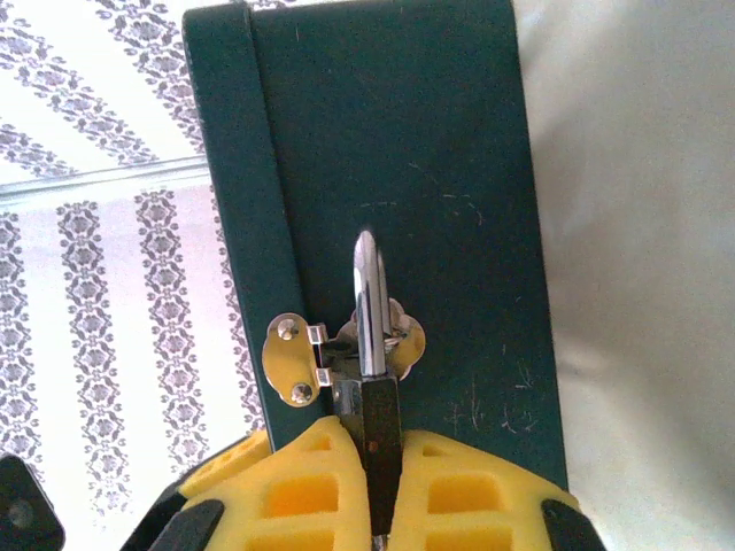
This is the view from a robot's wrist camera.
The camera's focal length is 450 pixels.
### How far is pixel x=206, y=46 from pixel x=502, y=289?
A. 9.0 cm
B. 17.9 cm
A

### If you measured straight from pixel x=209, y=367 to pixel x=43, y=499 with a ruler, what would you get?
A. 63.6 cm
B. 121.1 cm
A

### Which is farther from the spot the photo was taken from, pixel x=502, y=289 or pixel x=120, y=61?
A. pixel x=120, y=61
B. pixel x=502, y=289
A

### How far off is pixel x=209, y=367 from whoever took this picture?
A. 36.7 cm
B. 78.9 cm
B

### From the camera, how far is pixel x=655, y=419?
A. 5.8 cm
B. 8.4 cm
B

